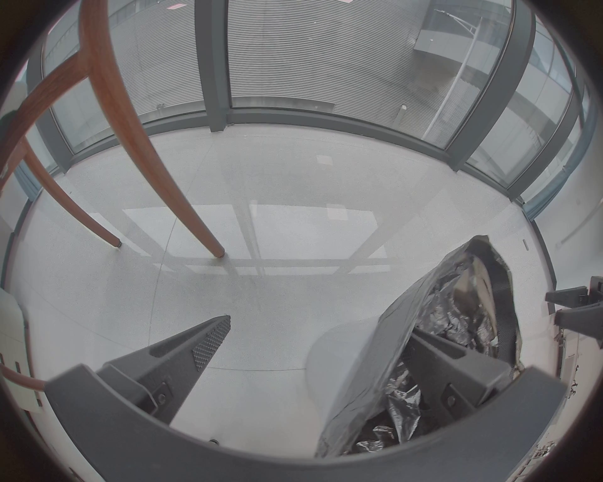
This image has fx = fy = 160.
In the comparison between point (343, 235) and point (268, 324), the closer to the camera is point (268, 324).
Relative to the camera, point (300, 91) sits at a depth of 62.2 centimeters.
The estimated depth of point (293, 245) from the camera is 39.4 centimeters.
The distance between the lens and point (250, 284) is 33.6 centimeters.
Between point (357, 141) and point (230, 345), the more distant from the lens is point (357, 141).
